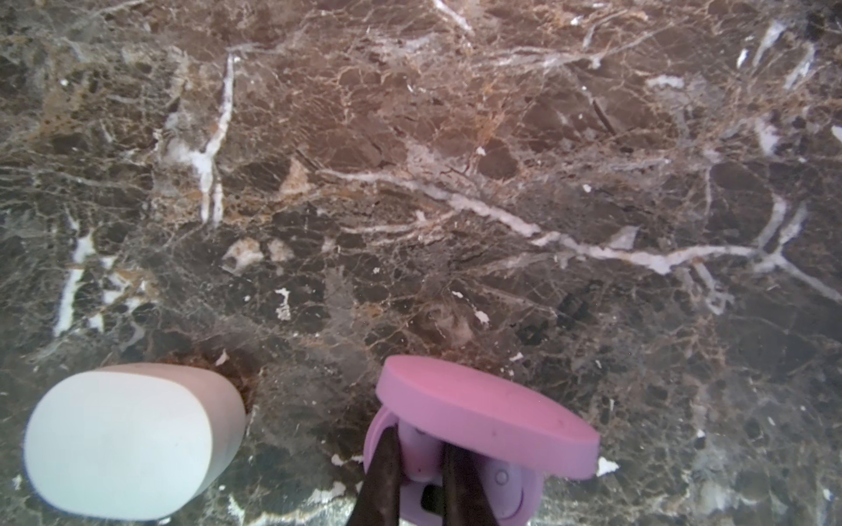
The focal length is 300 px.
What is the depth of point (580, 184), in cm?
12.4
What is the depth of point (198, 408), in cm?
9.3
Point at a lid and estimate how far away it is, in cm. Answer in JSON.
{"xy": [483, 413], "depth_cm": 6.5}
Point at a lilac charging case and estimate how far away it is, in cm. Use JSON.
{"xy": [445, 402], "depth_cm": 6.5}
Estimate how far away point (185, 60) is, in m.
0.131
